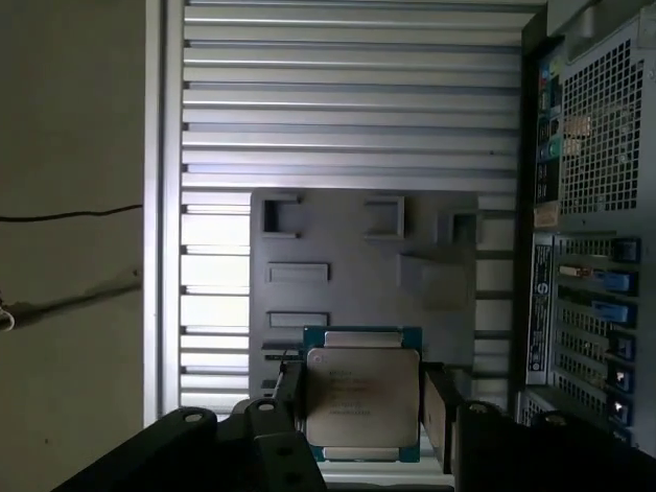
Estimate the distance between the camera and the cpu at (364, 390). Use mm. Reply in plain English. In this image, the depth of the cpu at (364, 390) is roughly 155mm.
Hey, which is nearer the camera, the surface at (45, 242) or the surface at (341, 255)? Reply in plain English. Of the two, the surface at (45, 242) and the surface at (341, 255), the one nearest the camera is the surface at (341, 255).
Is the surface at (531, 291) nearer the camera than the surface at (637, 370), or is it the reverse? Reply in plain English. The surface at (531, 291) and the surface at (637, 370) differ in depth, and the closer of them is the surface at (637, 370).
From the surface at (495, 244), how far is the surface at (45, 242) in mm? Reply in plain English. The real-world distance between the surface at (495, 244) and the surface at (45, 242) is approximately 1296mm.
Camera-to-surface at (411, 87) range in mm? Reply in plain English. The surface at (411, 87) appears at a camera distance of 398mm.
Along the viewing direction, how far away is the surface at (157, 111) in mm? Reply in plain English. The surface at (157, 111) sits 398mm from the camera.
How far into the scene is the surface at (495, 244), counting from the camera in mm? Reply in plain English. The camera is separated from the surface at (495, 244) by 401mm.
